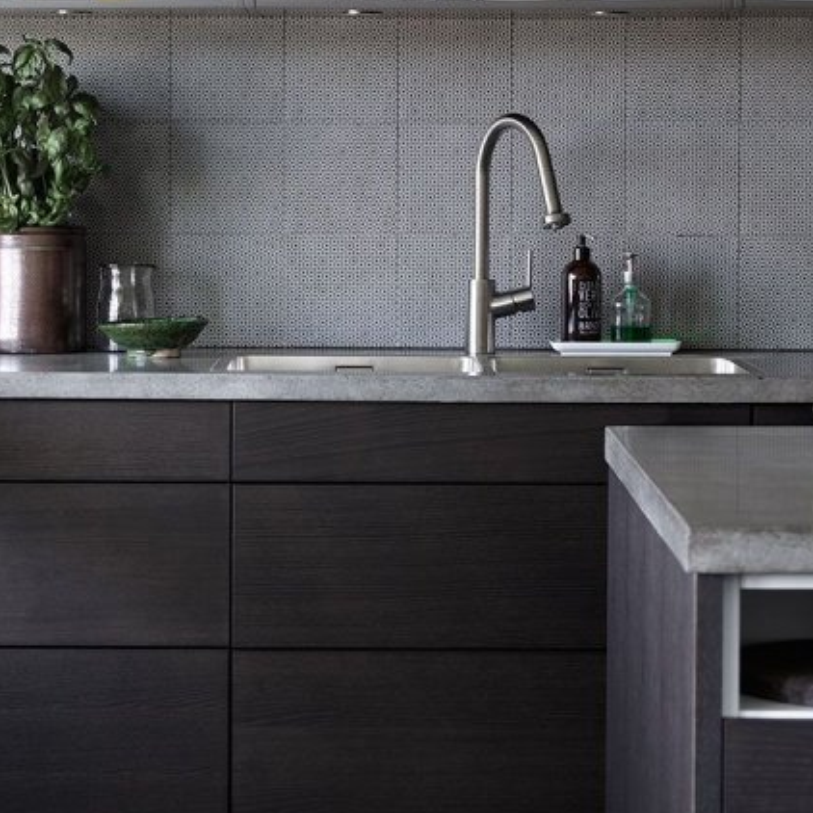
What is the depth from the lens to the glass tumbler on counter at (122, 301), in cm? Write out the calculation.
Edge pixels: (107, 263), (107, 349)
Physical span across the line of sight ≈ 16.0 cm
Span in pixels = 349 - 263 = 86 px
Focal length ≈ 2040 px
Distance from the camera = focal length · physical span / span in pixels = 2040 · 16.0 / 86 = 379.5 cm
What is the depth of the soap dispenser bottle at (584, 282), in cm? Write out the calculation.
Edge pixels: (581, 235), (581, 342)
Physical span across the line of sight ≈ 21.2 cm
Span in pixels = 342 - 235 = 107 px
Distance from the camera = focal length · physical span / span in pixels = 2040 · 21.2 / 107 = 404.2 cm
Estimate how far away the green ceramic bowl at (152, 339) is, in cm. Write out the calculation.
Edge pixels: (98, 330), (207, 327)
Physical span across the line of sight ≈ 19.8 cm
Span in pixels = √((207 - 98)² + (330 - 327)²) = 109 px
Distance from the camera = focal length · physical span / span in pixels = 2040 · 19.8 / 109 = 370.6 cm
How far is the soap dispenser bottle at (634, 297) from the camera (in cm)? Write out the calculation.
Edge pixels: (632, 253), (632, 342)
Physical span across the line of sight ≈ 17.5 cm
Span in pixels = 342 - 253 = 89 px
Distance from the camera = focal length · physical span / span in pixels = 2040 · 17.5 / 89 = 401.1 cm
